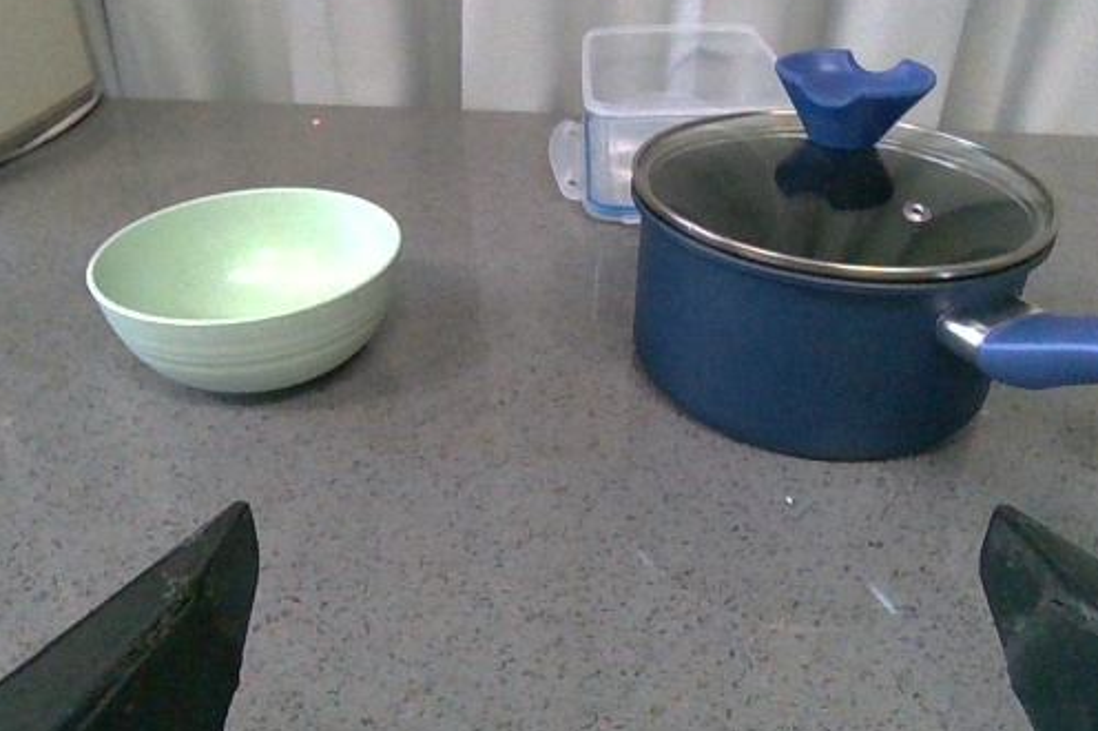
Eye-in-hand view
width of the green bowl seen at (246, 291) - 12 centimetres
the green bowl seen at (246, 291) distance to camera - 43 centimetres
